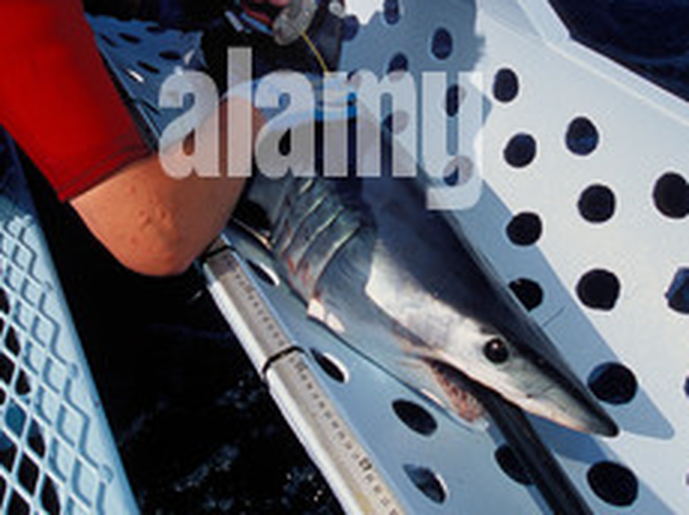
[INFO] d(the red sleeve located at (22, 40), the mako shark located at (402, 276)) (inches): 17.2
